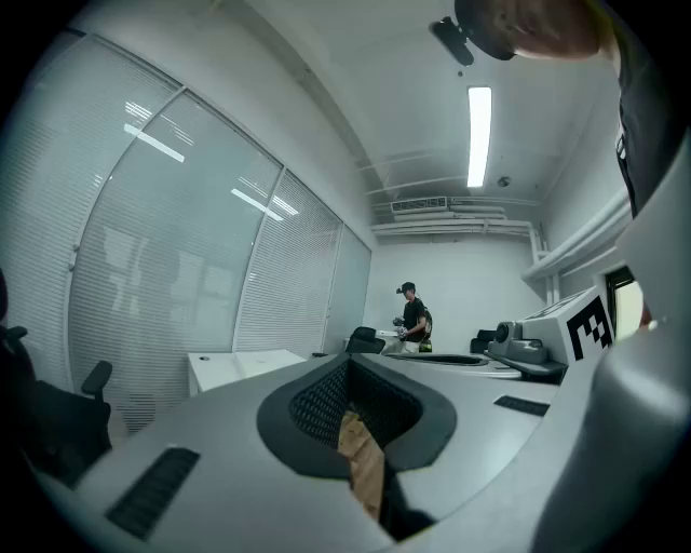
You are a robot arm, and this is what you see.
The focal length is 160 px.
Please report the distance between the lens and the spot at pixel (218,215). Report lengths in meters. Answer in a sentence.
Answer:
Its depth is about 0.87 m.
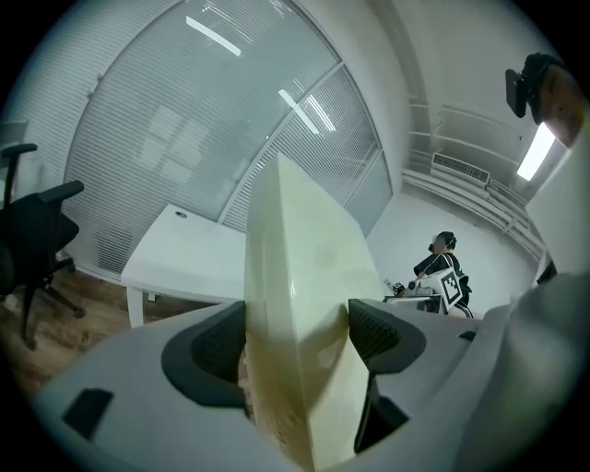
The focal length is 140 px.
Please report the distance between the lens and the spot at pixel (276,335). Report lengths in meters. Answer in a sentence.
Answer:
Its depth is about 0.09 m.
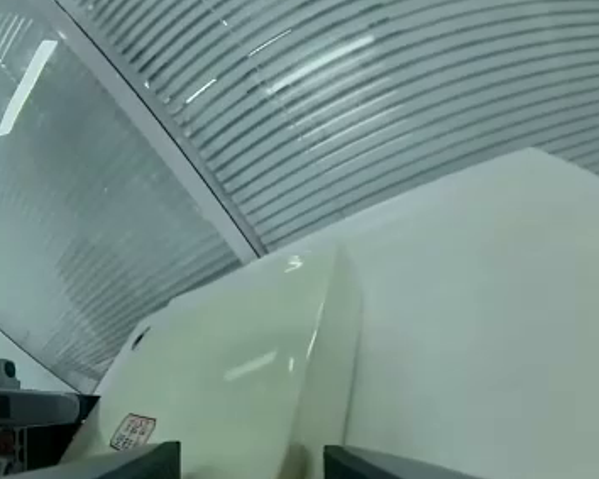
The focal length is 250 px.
Please report the distance between the lens and the spot at pixel (139,275). Report lengths in meters. Answer in a sentence.
Answer:
Its depth is about 0.49 m.
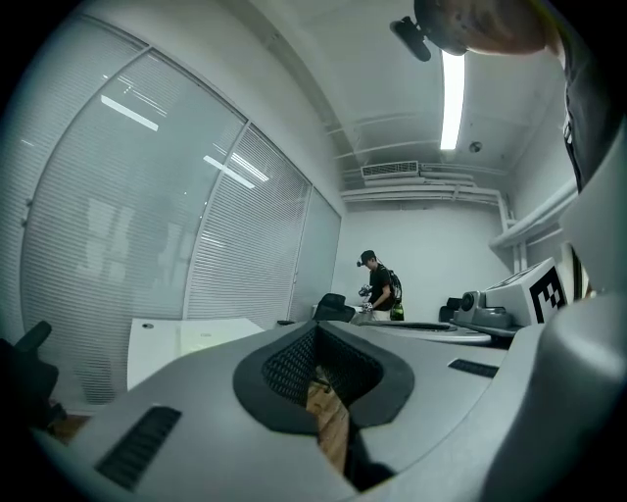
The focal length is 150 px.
Please report the distance between the lens and the spot at pixel (349,315). Report lengths in meters. Answer in a sentence.
Answer:
Its depth is about 1.48 m.
